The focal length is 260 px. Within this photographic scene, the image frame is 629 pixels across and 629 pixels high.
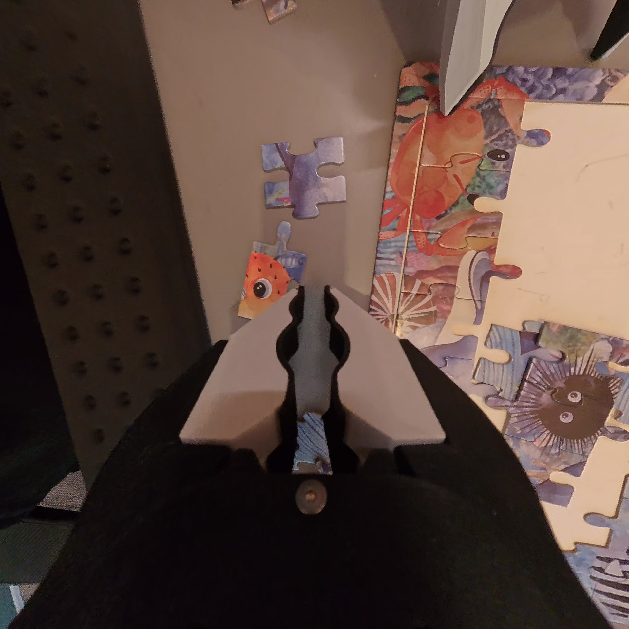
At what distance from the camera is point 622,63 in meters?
0.13

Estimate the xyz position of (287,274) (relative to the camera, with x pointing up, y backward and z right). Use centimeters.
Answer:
(2.4, -15.9, -1.6)

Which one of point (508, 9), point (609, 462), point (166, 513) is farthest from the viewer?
point (609, 462)

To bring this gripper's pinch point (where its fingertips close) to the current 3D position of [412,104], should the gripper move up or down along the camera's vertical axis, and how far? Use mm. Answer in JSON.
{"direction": "up", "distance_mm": 96}

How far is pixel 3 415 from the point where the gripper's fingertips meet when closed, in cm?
20.6

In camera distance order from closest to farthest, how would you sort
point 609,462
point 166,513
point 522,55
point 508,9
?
point 166,513 < point 508,9 < point 522,55 < point 609,462

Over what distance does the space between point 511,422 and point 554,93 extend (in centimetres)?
17.6

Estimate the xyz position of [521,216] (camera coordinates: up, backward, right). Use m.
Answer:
(0.053, -0.141, 0.111)

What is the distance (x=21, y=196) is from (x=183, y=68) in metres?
0.12

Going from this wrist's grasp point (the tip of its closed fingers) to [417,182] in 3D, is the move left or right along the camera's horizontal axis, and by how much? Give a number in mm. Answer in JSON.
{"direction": "right", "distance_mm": 56}

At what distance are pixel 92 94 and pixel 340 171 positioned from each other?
0.14 meters

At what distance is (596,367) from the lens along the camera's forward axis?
147 mm

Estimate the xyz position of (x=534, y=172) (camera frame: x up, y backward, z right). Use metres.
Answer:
(0.074, -0.138, 0.115)

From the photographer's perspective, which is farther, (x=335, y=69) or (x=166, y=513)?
(x=335, y=69)

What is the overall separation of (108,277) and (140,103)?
0.10m

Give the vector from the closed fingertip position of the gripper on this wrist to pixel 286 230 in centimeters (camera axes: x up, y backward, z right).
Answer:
(3.4, -0.3, -1.7)

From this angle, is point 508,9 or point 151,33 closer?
point 508,9

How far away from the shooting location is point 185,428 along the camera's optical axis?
0.07 meters

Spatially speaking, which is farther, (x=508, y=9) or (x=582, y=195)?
(x=582, y=195)

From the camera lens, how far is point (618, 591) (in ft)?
0.53

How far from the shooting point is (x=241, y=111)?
0.15m

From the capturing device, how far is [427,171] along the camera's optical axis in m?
0.14

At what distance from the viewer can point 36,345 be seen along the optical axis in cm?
16.9

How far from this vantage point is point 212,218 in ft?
0.52

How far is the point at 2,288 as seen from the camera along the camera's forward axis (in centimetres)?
15.1

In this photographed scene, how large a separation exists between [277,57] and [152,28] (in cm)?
7.4

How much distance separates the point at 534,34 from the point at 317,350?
0.20 metres
